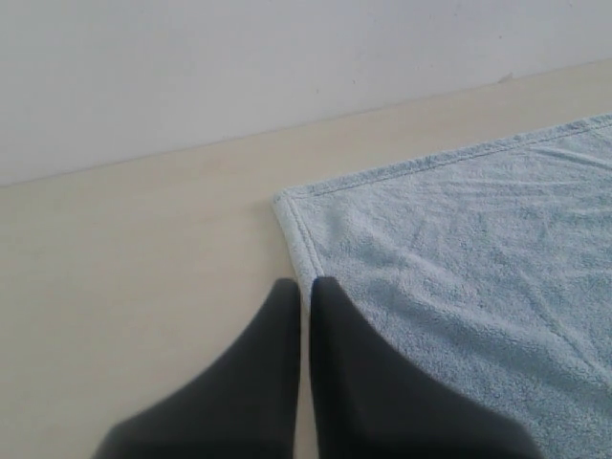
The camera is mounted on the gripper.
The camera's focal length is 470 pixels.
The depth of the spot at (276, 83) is 66.4 centimeters.
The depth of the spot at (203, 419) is 5.7 centimeters.
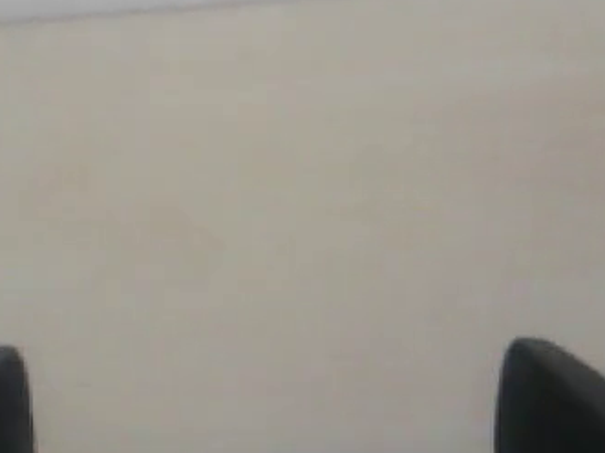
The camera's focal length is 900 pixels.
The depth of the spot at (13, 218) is 33.1 centimeters.
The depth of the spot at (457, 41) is 34.8 centimeters.
